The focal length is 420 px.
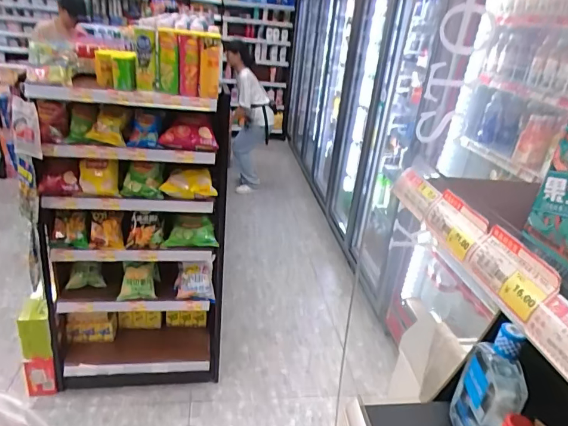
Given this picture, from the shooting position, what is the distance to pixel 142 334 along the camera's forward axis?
7.156ft

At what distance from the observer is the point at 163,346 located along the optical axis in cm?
210.5

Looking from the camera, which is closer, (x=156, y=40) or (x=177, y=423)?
(x=156, y=40)

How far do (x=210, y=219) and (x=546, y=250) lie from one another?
165.4cm

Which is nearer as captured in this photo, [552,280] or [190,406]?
[552,280]

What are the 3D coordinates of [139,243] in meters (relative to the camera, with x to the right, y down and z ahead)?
(-0.609, 0.130, 1.791)

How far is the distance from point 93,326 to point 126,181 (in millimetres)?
869

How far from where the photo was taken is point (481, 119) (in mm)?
1971

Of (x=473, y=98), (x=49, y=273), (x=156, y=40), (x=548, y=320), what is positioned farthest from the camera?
(x=473, y=98)

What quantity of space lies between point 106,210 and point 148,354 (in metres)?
0.784

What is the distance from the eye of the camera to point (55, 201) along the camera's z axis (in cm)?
163.8

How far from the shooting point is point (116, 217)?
1.749 meters

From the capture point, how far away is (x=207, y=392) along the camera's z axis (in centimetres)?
217.9

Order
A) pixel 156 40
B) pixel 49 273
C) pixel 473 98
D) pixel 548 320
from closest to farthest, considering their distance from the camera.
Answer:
pixel 548 320
pixel 156 40
pixel 49 273
pixel 473 98

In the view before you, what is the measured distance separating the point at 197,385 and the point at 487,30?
2.206m

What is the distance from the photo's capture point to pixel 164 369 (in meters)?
2.068

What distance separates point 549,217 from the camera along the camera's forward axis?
0.936ft

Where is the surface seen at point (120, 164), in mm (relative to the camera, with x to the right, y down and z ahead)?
(-635, -188, 1642)

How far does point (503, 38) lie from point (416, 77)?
2.558ft

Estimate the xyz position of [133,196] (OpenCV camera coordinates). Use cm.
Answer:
(-60.7, -6.6, 170.8)

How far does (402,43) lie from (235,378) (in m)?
2.223

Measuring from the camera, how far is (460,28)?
2321 millimetres
